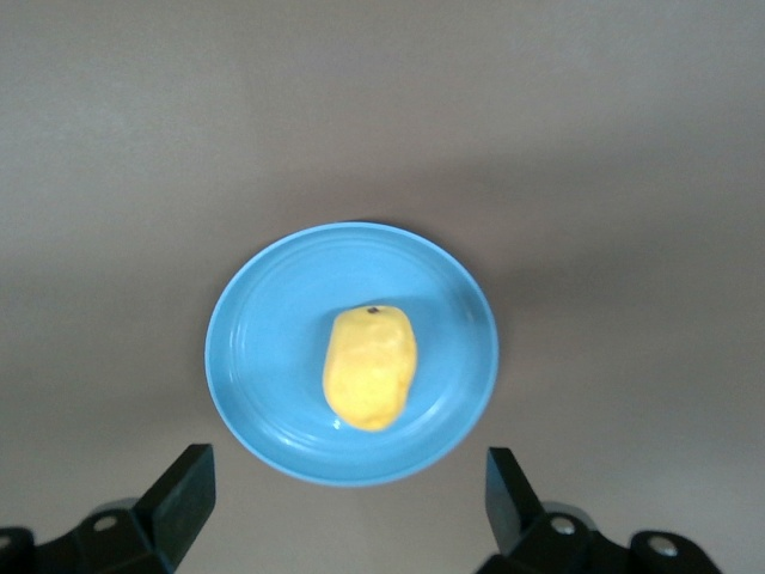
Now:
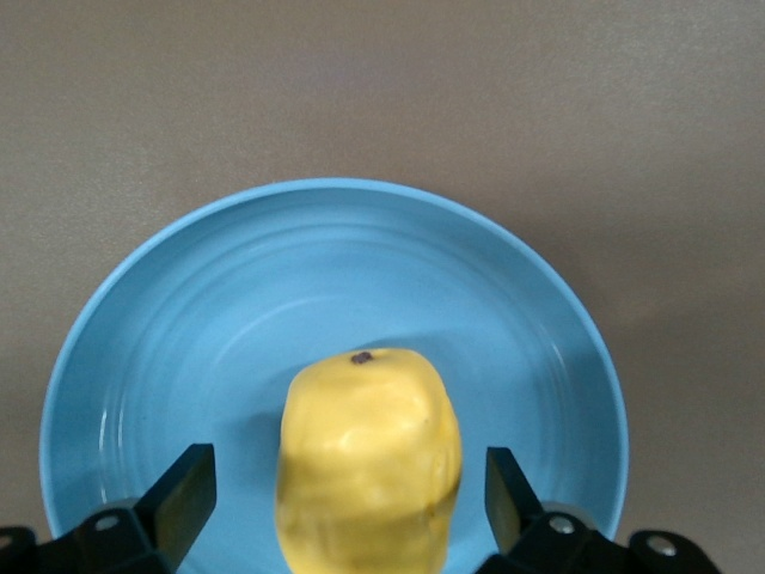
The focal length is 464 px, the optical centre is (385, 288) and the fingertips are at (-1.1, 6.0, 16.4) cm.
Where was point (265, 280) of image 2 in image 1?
[319, 264]
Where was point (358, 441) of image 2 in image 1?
[370, 349]
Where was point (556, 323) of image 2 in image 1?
[468, 295]
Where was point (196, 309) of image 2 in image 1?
[282, 276]
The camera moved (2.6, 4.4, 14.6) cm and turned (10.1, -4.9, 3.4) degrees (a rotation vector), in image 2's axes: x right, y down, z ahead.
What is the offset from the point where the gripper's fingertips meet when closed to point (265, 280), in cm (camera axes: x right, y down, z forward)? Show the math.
In image 1: (319, 264)
Lens distortion: small
Corrected for the turn = (319, 264) rotated by (-10.1, 4.9, -3.4) degrees = (360, 349)
Parallax in x = 360 − 265 = 95 px
Pixels from centre = 360 − 385 = -25 px
Depth = (focal length × move right − pixels from centre × move ahead) ÷ parallax = (464 × 2.6 − (-25) × 14.6) ÷ 95 = (1206.4 − (-365)) ÷ 95 = 1571.4 ÷ 95 = 16.5 cm
Right of the camera = (x − centre x) × depth ÷ focal length = (265 − 385) × 16.5 ÷ 464 = -4.3 cm
Down from the camera = (y − centre y) × depth ÷ focal length = (280 − 288) × 16.5 ÷ 464 = -0.3 cm
From the fingertips = (right, down, depth) − fingertips = (-4.3, -0.3, 16.5) − (-1.1, 6.0, 16.4) = (-3.2, -6.3, 0.1) cm
Is that point where the fingertips would close? no
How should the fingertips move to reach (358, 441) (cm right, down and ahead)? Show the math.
In image 1: (370, 349)
Lens distortion: small
Corrected for the turn = (370, 349) rotated by (-10.1, 4.9, -3.4) degrees = (416, 435)
Parallax in x = 416 − 358 = 58 px
Pixels from centre = 416 − 385 = 31 px
Depth = (focal length × move right − pixels from centre × move ahead) ÷ parallax = (464 × 2.6 − 31 × 14.6) ÷ 58 = (1206.4 − 452.6) ÷ 58 = 753.8 ÷ 58 = 13.0 cm
Right of the camera = (x − centre x) × depth ÷ focal length = (358 − 385) × 13.0 ÷ 464 = -0.8 cm
Down from the camera = (y − centre y) × depth ÷ focal length = (441 − 288) × 13.0 ÷ 464 = 4.3 cm
From the fingertips = (right, down, depth) − fingertips = (-0.8, 4.3, 13.0) − (-1.1, 6.0, 16.4) = (0.3, -1.7, -3.4) cm
Is that point where the fingertips would close? no
